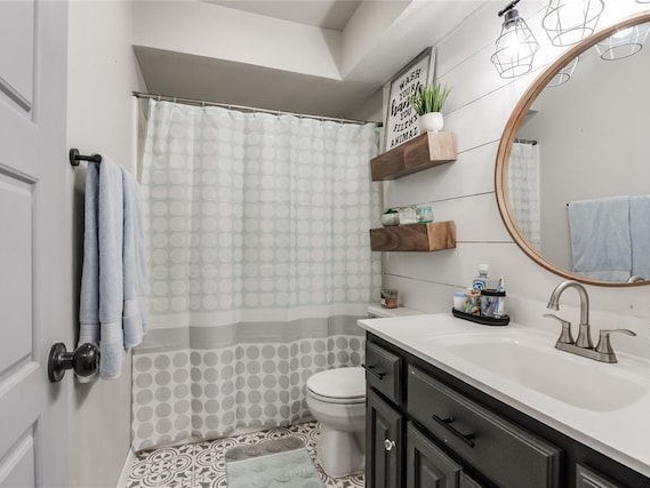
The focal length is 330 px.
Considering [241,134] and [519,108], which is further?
[241,134]

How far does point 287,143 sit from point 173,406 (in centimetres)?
170

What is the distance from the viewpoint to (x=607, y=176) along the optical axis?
3.39 ft

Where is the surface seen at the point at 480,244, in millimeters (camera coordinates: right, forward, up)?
(699, 1498, 0)

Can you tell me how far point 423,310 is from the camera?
6.20 ft

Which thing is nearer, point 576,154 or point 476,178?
point 576,154

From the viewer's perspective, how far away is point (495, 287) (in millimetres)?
1417

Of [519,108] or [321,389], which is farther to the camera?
[321,389]

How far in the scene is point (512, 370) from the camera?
1.12 metres

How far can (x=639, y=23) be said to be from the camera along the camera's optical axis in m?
0.95

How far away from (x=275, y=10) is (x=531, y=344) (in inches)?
85.8

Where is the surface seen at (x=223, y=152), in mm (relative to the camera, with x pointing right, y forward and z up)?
(-598, 1964, 537)

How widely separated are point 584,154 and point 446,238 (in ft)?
2.16

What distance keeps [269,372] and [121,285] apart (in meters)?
1.22

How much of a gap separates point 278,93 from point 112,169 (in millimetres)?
1657

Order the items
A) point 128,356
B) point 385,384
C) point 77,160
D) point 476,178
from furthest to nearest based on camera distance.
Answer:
point 128,356, point 476,178, point 385,384, point 77,160

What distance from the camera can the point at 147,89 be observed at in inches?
94.3

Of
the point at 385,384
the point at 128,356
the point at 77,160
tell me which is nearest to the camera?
the point at 77,160

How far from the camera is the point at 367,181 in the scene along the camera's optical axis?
2.27 meters

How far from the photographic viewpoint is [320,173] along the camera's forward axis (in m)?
2.18

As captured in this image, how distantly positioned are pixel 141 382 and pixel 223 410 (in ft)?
1.61

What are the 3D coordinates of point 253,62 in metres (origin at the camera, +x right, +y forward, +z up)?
(-0.44, 2.03, 1.10)

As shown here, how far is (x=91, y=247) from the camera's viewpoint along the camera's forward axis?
104 cm
